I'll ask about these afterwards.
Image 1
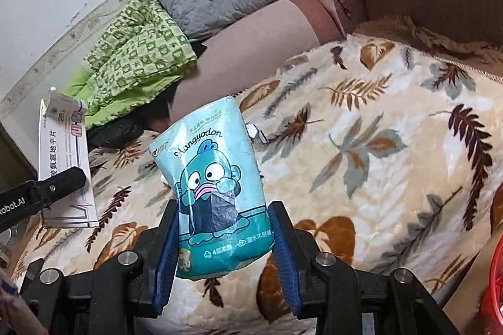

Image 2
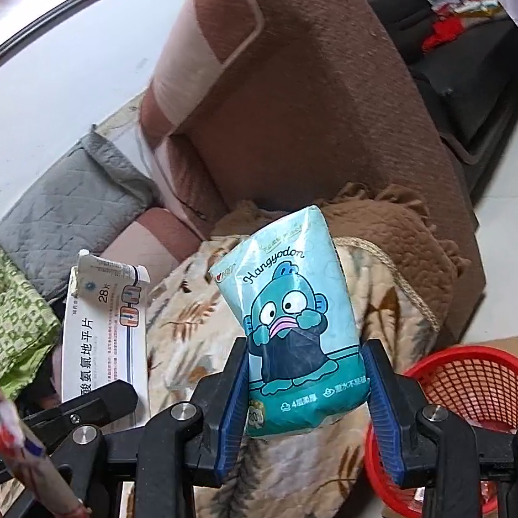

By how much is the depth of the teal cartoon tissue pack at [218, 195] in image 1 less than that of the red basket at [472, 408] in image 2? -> 12.2 inches
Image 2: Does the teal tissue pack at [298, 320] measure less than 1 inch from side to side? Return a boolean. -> false
